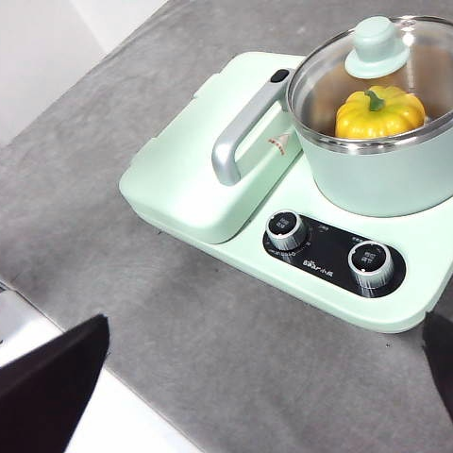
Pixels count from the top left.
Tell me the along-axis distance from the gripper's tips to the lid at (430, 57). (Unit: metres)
0.274 metres
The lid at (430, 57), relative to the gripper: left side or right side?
right
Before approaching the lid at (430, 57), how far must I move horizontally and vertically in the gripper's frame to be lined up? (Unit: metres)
right by 0.136 metres; up by 0.074 metres
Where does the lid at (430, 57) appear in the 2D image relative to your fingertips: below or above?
above
